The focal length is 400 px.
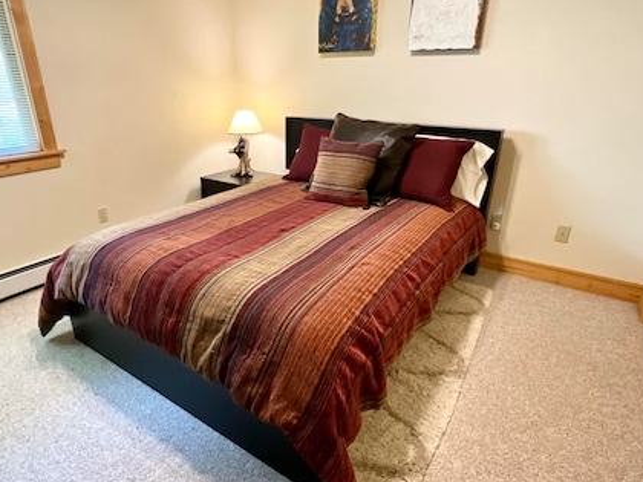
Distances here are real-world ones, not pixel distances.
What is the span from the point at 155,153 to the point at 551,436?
3.01 m

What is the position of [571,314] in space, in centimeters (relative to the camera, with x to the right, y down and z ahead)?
(140, 42, 238)

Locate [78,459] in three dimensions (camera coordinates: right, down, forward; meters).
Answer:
(-0.88, 0.79, 1.40)

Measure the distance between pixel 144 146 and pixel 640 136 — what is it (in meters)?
3.15

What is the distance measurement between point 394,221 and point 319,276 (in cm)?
74

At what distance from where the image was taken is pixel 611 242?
99.1 inches

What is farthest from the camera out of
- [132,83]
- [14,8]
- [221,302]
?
[132,83]

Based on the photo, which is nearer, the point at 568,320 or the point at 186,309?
the point at 186,309

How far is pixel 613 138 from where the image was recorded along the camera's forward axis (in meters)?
2.36

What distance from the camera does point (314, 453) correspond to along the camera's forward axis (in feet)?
3.76

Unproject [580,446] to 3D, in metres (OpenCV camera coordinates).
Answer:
(0.95, 0.76, 1.56)

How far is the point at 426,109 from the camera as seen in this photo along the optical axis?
9.16 feet

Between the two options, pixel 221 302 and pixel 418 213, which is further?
pixel 418 213

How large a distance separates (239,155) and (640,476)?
2.93 meters

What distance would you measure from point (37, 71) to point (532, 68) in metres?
2.91

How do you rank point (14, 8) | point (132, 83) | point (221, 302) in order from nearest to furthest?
point (221, 302) → point (14, 8) → point (132, 83)

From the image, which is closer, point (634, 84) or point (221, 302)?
point (221, 302)

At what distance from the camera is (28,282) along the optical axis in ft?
7.90

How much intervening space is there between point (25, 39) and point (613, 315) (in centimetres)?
369

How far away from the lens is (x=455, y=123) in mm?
2726

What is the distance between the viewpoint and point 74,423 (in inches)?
60.6

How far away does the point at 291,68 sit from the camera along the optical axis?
3.22m

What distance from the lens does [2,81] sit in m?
2.17
